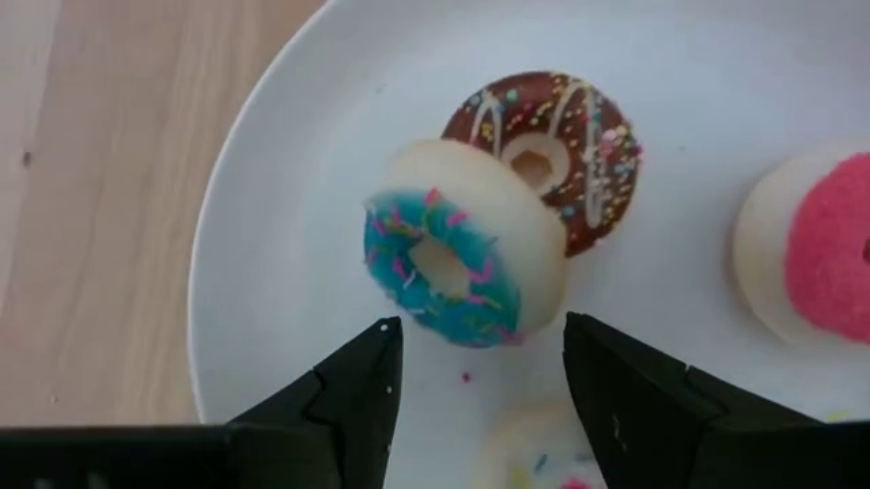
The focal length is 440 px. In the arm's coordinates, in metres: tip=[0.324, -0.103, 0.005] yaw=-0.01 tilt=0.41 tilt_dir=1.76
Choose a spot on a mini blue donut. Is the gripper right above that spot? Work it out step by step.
Mini blue donut: pixel (442, 265)
Spot straight below the gripper: (479, 325)
Gap right in the image: about -0.008 m
Gap up in the image: about 0.015 m
Image right, in the arm's axes = (cos(yaw), sin(yaw)) = (cos(-0.01), sin(-0.01)) = (1.000, -0.010)
Image up, in the arm's axes = (-sin(yaw), cos(yaw)) = (0.010, 1.000)
Move = gap right * image right + gap up * image up = -0.008 * (1.000, -0.010) + 0.015 * (0.010, 1.000) = (-0.008, 0.015) m
Goal = tip + move = (0.324, -0.103) + (-0.008, 0.015) = (0.316, -0.088) m
Length of the move = sqrt((-0.008)^2 + 0.015^2) = 0.017 m
Lined up (within 0.02 m)? 0.017 < 0.02, so yes
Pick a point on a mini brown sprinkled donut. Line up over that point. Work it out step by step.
Mini brown sprinkled donut: pixel (564, 150)
Spot straight below the gripper: (479, 325)
Gap right in the image: about 0.020 m
Gap up in the image: about 0.040 m
Image right, in the arm's axes = (cos(yaw), sin(yaw)) = (cos(-0.01), sin(-0.01)) = (1.000, -0.010)
Image up, in the arm's axes = (-sin(yaw), cos(yaw)) = (0.010, 1.000)
Move = gap right * image right + gap up * image up = 0.020 * (1.000, -0.010) + 0.040 * (0.010, 1.000) = (0.020, 0.040) m
Goal = tip + move = (0.324, -0.103) + (0.020, 0.040) = (0.344, -0.063) m
Length of the move = sqrt(0.020^2 + 0.040^2) = 0.045 m
Lined up before moving (within 0.02 m)? 0.045 >= 0.02, so no
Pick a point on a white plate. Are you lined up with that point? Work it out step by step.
White plate: pixel (313, 204)
Spot straight below the gripper: (479, 325)
Gap right in the image: about -0.044 m
Gap up in the image: about 0.032 m
Image right, in the arm's axes = (cos(yaw), sin(yaw)) = (cos(-0.01), sin(-0.01)) = (1.000, -0.010)
Image up, in the arm's axes = (-sin(yaw), cos(yaw)) = (0.010, 1.000)
Move = gap right * image right + gap up * image up = -0.044 * (1.000, -0.010) + 0.032 * (0.010, 1.000) = (-0.044, 0.032) m
Goal = tip + move = (0.324, -0.103) + (-0.044, 0.032) = (0.280, -0.071) m
Length of the move = sqrt((-0.044)^2 + 0.032^2) = 0.054 m
Lined up (within 0.02 m)? 0.054 >= 0.02, so no
